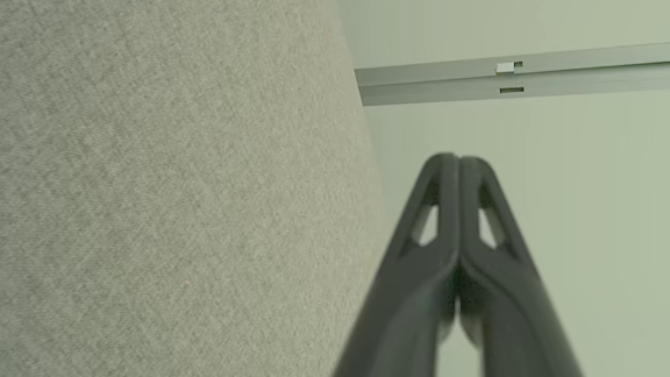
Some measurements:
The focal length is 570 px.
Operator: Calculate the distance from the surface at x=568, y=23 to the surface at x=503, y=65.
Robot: Approximately 10.1 cm.
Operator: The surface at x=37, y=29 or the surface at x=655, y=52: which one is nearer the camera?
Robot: The surface at x=37, y=29.
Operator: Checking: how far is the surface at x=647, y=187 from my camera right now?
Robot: Approximately 78.1 cm.
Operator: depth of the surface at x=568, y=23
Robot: Approximately 65.3 cm.
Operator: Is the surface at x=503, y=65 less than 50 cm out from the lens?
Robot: Nope.
